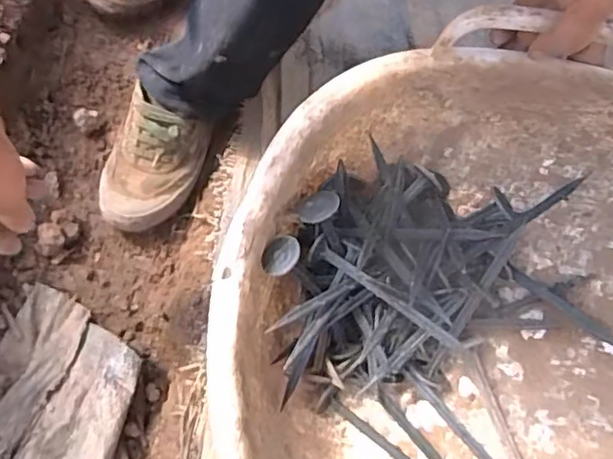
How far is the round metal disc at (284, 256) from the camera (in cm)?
43.1
